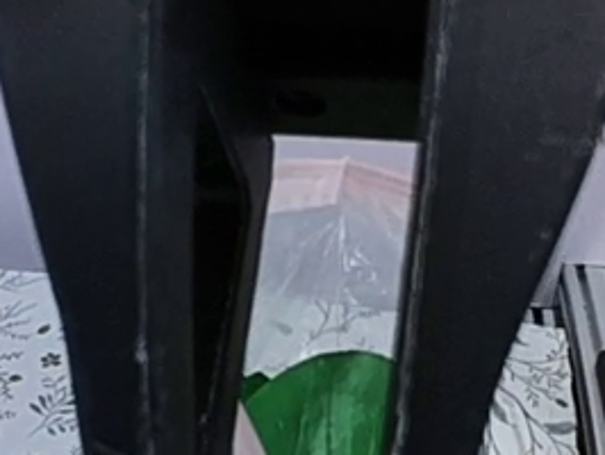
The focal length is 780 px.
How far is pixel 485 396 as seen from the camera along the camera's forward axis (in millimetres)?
62

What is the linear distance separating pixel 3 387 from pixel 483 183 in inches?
21.49

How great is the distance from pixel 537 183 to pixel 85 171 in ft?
0.122

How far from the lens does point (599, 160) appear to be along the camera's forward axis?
604 millimetres

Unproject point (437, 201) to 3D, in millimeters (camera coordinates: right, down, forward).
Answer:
(11, -2, 61)

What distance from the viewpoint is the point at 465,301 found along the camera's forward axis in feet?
0.202

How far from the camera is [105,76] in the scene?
6.2 cm

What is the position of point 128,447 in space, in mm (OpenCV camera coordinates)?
(-16, 20, 67)

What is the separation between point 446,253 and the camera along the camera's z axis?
61 mm

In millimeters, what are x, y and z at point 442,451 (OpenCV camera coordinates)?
(12, 19, 63)

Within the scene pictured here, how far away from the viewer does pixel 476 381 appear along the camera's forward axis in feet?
0.205

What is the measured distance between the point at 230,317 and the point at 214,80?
33 mm

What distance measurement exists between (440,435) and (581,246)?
631mm

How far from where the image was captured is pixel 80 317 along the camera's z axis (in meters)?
0.066

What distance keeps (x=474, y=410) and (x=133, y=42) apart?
42 millimetres

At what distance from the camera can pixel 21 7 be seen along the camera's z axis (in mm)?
62

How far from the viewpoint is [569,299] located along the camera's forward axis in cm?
61.7
